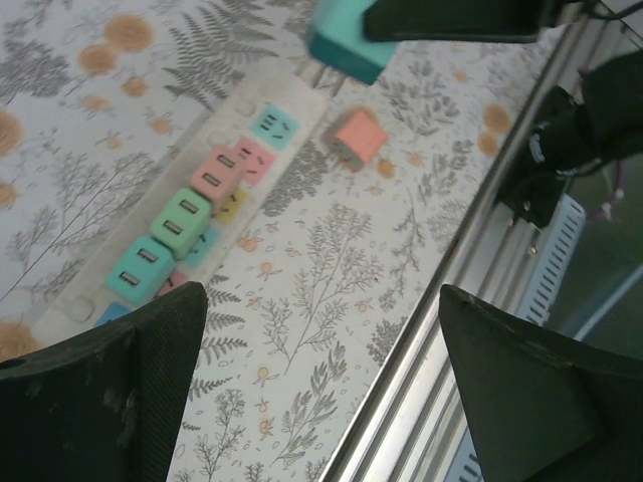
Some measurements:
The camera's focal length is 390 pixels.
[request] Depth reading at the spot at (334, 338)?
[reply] 353 mm
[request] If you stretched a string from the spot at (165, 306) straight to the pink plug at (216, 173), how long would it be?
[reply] 178 mm
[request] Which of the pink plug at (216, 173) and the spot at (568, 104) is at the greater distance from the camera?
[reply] the spot at (568, 104)
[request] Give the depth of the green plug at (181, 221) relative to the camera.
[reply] 263 mm
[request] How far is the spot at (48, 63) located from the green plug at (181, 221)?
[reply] 212 mm
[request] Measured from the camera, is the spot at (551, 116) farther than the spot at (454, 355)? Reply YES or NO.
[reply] YES
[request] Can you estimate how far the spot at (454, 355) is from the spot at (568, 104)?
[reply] 517 mm
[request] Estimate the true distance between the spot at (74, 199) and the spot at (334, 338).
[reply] 247 mm
